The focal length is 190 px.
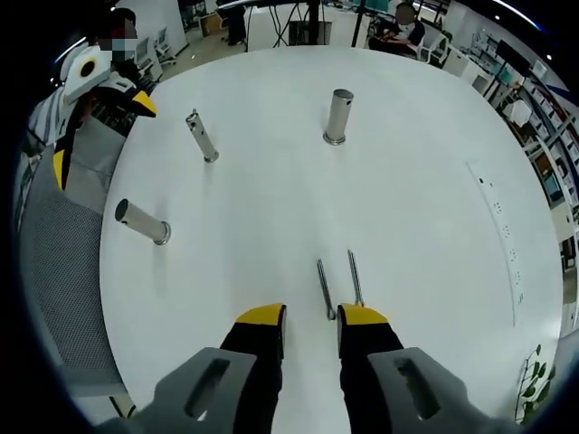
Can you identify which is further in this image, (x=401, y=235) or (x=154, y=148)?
(x=154, y=148)

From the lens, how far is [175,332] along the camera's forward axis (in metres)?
0.127

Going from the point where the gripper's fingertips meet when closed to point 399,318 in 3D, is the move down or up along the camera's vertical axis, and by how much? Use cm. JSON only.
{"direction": "down", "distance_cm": 2.5}

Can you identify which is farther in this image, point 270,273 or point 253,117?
point 253,117

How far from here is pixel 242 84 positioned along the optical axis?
25.6cm

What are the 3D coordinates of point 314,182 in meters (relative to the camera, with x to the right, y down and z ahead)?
(0.012, -0.038, 0.184)

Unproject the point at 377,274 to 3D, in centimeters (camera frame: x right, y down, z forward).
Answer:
(6.6, 4.6, 15.4)

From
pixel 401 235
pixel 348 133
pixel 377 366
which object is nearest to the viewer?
pixel 377 366

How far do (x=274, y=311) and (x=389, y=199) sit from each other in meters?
0.151

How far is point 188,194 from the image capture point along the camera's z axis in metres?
0.177

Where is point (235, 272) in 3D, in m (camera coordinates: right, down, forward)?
(-0.056, 0.043, 0.151)

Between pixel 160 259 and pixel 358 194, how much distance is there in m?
0.209

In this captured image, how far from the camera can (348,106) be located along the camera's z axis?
6.09 inches

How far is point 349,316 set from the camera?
0.304ft

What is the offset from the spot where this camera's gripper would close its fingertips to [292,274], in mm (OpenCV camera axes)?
(-12, -18, 27)

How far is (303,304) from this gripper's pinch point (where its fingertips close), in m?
0.019

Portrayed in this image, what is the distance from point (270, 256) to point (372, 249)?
0.089 metres

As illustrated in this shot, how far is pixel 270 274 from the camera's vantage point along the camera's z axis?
0.152 meters

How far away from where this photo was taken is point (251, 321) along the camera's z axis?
8.8 centimetres

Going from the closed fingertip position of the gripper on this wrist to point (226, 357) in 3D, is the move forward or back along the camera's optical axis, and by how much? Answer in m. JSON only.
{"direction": "back", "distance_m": 0.070}

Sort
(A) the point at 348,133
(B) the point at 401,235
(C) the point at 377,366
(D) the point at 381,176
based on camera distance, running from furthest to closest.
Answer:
(A) the point at 348,133 → (D) the point at 381,176 → (B) the point at 401,235 → (C) the point at 377,366

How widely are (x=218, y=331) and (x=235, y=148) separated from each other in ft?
0.618

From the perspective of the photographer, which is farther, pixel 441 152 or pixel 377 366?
pixel 441 152

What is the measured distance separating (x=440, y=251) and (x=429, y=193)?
6.8 centimetres

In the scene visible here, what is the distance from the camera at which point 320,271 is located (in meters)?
0.153

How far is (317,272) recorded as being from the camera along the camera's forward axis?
0.154 m

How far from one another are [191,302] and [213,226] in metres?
0.074
